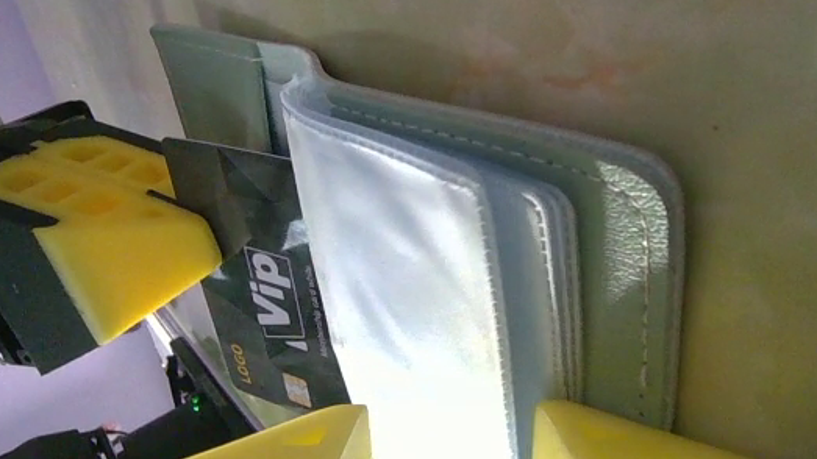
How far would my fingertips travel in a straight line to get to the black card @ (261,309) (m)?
0.087 metres.
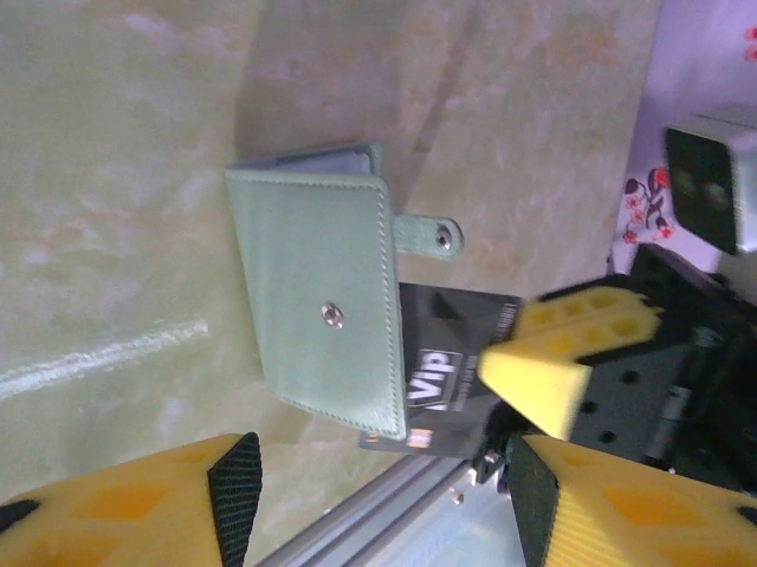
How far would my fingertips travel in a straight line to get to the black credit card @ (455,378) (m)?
0.096 metres.
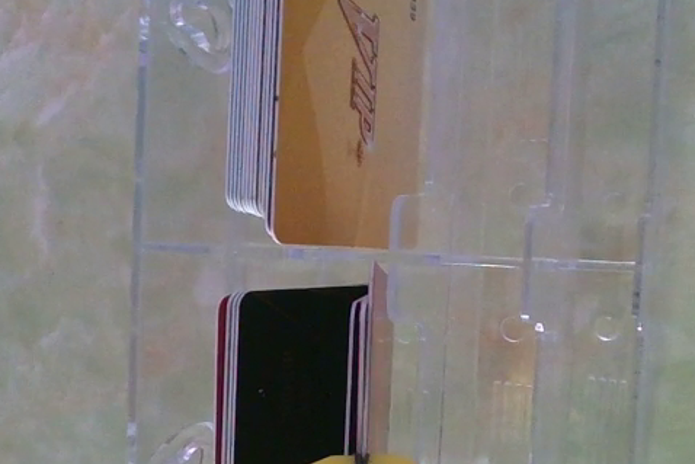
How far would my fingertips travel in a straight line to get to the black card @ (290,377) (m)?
0.028 metres.
